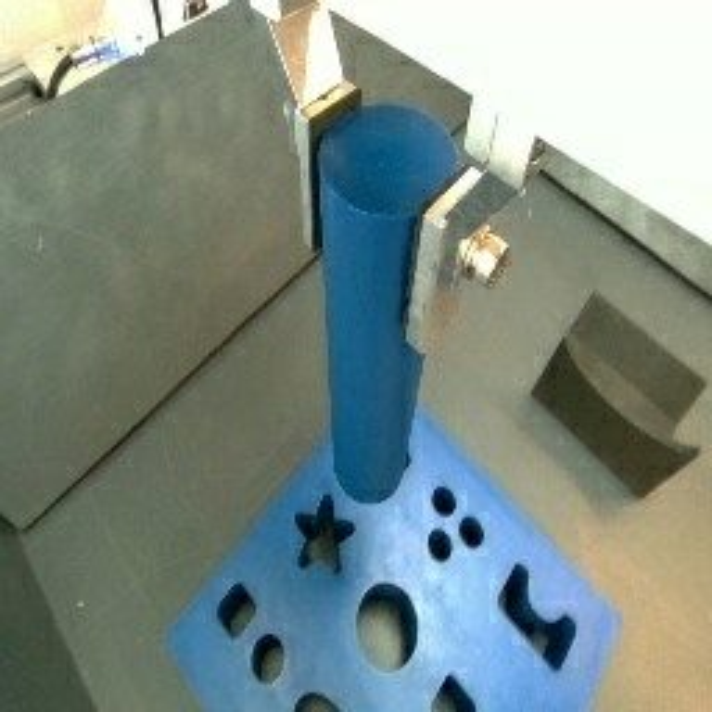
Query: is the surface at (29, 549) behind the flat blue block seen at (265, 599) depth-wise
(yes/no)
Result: Yes.
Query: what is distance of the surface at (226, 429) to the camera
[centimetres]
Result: That's 40.8 centimetres.
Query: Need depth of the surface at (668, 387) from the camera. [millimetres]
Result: 421 millimetres from the camera.
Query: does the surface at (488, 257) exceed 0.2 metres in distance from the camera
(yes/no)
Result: No.
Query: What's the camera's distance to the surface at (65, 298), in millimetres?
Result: About 358 millimetres.
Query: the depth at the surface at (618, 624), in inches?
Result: Approximately 11.9 inches.
